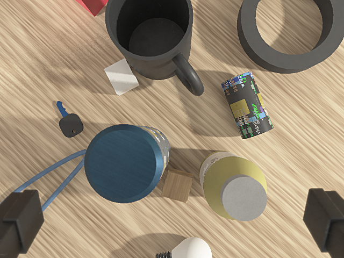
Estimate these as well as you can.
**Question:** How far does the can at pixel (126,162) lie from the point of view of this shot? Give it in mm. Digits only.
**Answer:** 205

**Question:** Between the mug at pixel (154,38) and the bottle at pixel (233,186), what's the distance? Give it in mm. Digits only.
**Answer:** 193

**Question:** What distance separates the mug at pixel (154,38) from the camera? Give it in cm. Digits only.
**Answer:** 34

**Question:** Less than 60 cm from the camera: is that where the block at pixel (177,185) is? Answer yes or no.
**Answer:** Yes

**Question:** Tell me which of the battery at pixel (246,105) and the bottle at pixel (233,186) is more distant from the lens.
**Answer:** battery

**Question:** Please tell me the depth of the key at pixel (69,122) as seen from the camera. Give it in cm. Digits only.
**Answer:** 34

